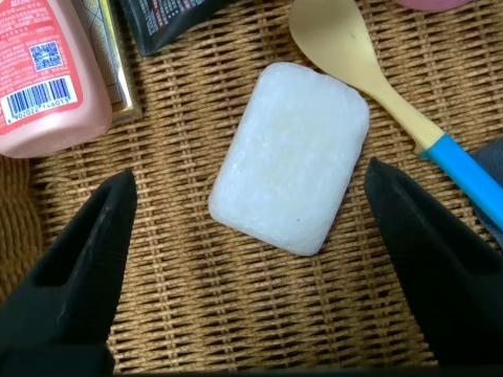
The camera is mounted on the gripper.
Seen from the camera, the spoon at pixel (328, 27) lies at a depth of 18.2 cm.
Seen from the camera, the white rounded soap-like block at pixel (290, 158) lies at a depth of 15.7 cm.
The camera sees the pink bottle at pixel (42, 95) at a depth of 13.6 cm.
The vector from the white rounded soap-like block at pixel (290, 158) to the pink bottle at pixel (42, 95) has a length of 10.9 cm.
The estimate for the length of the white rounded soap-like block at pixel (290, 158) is 8.3 cm.
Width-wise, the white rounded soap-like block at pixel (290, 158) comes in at 5.9 cm.
